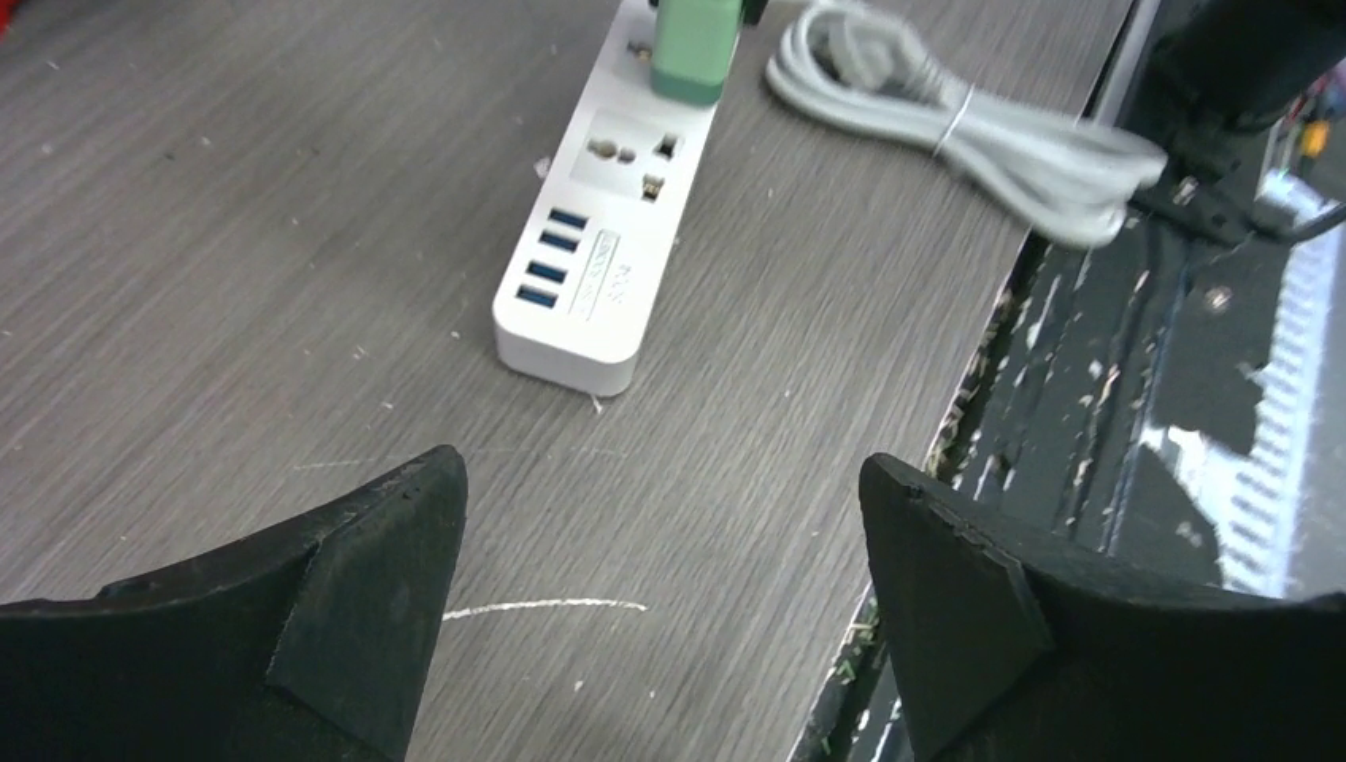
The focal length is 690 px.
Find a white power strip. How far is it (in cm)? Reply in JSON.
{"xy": [572, 308], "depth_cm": 22.6}
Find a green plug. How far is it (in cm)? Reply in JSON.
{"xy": [694, 48], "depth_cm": 22.9}
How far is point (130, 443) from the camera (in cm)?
22.0
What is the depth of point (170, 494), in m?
0.22
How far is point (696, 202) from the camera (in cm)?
28.9
